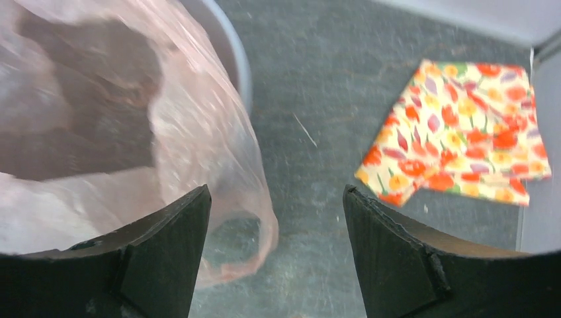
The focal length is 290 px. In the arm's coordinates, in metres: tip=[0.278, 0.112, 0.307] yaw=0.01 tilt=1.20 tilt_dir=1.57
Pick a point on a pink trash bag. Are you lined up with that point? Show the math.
Pink trash bag: at (162, 115)
Going straight down, the gripper lands at: (270, 230)
Offset right in the picture: about -0.067 m
Offset up in the picture: about 0.046 m
Picture right, in the arm's axes = (cos(yaw), sin(yaw)) = (cos(0.01), sin(0.01)) = (1.000, 0.010)
Picture up, in the arm's axes = (-sin(yaw), cos(yaw)) = (-0.010, 1.000)
Move = offset right * picture right + offset up * picture up = -0.067 * (1.000, 0.010) + 0.046 * (-0.010, 1.000) = (-0.067, 0.045) m
Goal = tip + move = (0.278, 0.112) + (-0.067, 0.045) = (0.211, 0.157) m
Distance to move = sqrt((-0.067)^2 + 0.045^2) = 0.081 m
Lined up (within 0.02 m)? 0.081 >= 0.02, so no
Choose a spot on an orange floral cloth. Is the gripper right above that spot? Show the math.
Orange floral cloth: at (458, 145)
Going straight down, the gripper lands at: (270, 230)
Offset right in the picture: about 0.298 m
Offset up in the picture: about 0.131 m
Picture right, in the arm's axes = (cos(yaw), sin(yaw)) = (cos(0.01), sin(0.01)) = (1.000, 0.010)
Picture up, in the arm's axes = (-sin(yaw), cos(yaw)) = (-0.010, 1.000)
Move = offset right * picture right + offset up * picture up = 0.298 * (1.000, 0.010) + 0.131 * (-0.010, 1.000) = (0.297, 0.134) m
Goal = tip + move = (0.278, 0.112) + (0.297, 0.134) = (0.575, 0.246) m
Distance to move = sqrt(0.297^2 + 0.134^2) = 0.326 m
Lined up (within 0.02 m)? 0.326 >= 0.02, so no
